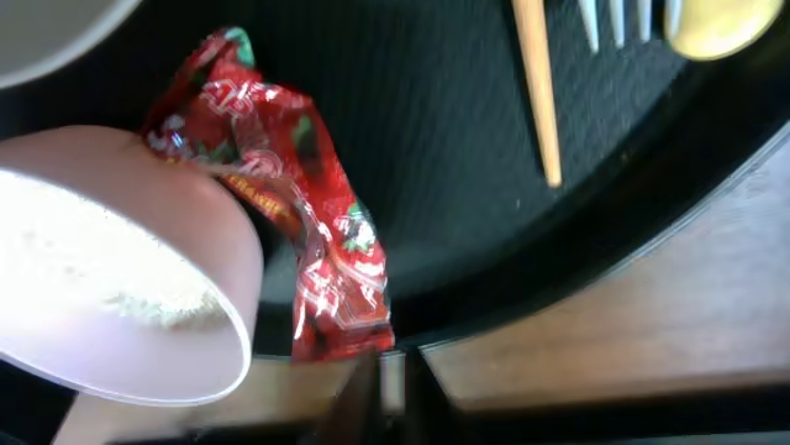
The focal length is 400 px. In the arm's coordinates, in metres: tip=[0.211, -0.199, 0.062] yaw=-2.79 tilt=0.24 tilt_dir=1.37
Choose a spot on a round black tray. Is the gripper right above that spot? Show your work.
Round black tray: at (495, 211)
Where the gripper would land: (417, 202)
Error right in the image ~ 0.029 m
Error up in the image ~ -0.002 m
Image right, in the arm's axes = (cos(yaw), sin(yaw)) = (cos(-2.79), sin(-2.79)) = (-0.939, -0.344)
Image up, in the arm's axes = (-sin(yaw), cos(yaw)) = (0.344, -0.939)
Move = error right * image right + error up * image up = 0.029 * (-0.939, -0.344) + (-0.002) * (0.344, -0.939) = (-0.028, -0.008) m
Goal = tip + move = (0.211, -0.199) + (-0.028, -0.008) = (0.183, -0.207) m
Length of the move = sqrt((-0.028)**2 + (-0.008)**2) = 0.029 m
Lined up (within 0.02 m)? 0.029 >= 0.02, so no
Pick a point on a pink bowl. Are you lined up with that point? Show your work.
Pink bowl: at (188, 255)
Where the gripper would land: (417, 202)
Error right in the image ~ -0.059 m
Error up in the image ~ 0.010 m, after correcting for the viewing angle (in raw pixels, the point is below the landing spot)
Image right, in the arm's axes = (cos(yaw), sin(yaw)) = (cos(-2.79), sin(-2.79)) = (-0.939, -0.344)
Image up, in the arm's axes = (-sin(yaw), cos(yaw)) = (0.344, -0.939)
Move = error right * image right + error up * image up = -0.059 * (-0.939, -0.344) + 0.010 * (0.344, -0.939) = (0.059, 0.011) m
Goal = tip + move = (0.211, -0.199) + (0.059, 0.011) = (0.270, -0.188) m
Length of the move = sqrt(0.059**2 + 0.011**2) = 0.060 m
Lined up (within 0.02 m)? 0.060 >= 0.02, so no
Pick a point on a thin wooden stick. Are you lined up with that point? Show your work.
Thin wooden stick: at (536, 85)
Where the gripper would land: (417, 202)
Error right in the image ~ 0.033 m
Error up in the image ~ 0.046 m
Image right, in the arm's axes = (cos(yaw), sin(yaw)) = (cos(-2.79), sin(-2.79)) = (-0.939, -0.344)
Image up, in the arm's axes = (-sin(yaw), cos(yaw)) = (0.344, -0.939)
Move = error right * image right + error up * image up = 0.033 * (-0.939, -0.344) + 0.046 * (0.344, -0.939) = (-0.015, -0.055) m
Goal = tip + move = (0.211, -0.199) + (-0.015, -0.055) = (0.196, -0.254) m
Length of the move = sqrt((-0.015)**2 + (-0.055)**2) = 0.057 m
Lined up (within 0.02 m)? 0.057 >= 0.02, so no
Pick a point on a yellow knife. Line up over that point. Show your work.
Yellow knife: at (714, 25)
Where the gripper would land: (417, 202)
Error right in the image ~ 0.068 m
Error up in the image ~ 0.066 m
Image right, in the arm's axes = (cos(yaw), sin(yaw)) = (cos(-2.79), sin(-2.79)) = (-0.939, -0.344)
Image up, in the arm's axes = (-sin(yaw), cos(yaw)) = (0.344, -0.939)
Move = error right * image right + error up * image up = 0.068 * (-0.939, -0.344) + 0.066 * (0.344, -0.939) = (-0.041, -0.085) m
Goal = tip + move = (0.211, -0.199) + (-0.041, -0.085) = (0.170, -0.284) m
Length of the move = sqrt((-0.041)**2 + (-0.085)**2) = 0.094 m
Already lined up (within 0.02 m)? 0.094 >= 0.02, so no
